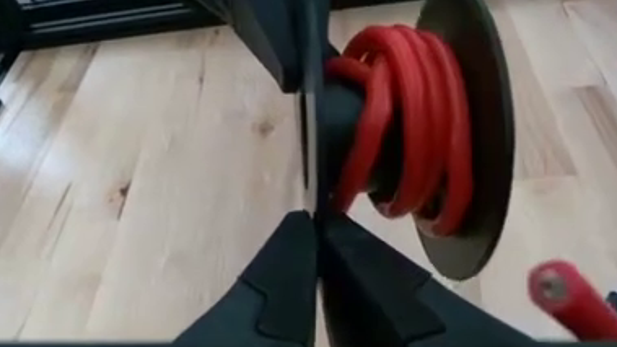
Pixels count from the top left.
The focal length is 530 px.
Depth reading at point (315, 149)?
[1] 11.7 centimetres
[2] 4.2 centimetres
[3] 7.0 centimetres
[1]
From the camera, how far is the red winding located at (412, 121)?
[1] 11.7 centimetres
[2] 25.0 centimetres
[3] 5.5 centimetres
[1]
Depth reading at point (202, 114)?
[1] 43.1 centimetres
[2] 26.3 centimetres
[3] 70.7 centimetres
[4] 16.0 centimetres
[1]
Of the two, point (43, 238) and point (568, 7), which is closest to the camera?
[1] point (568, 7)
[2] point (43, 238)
[2]
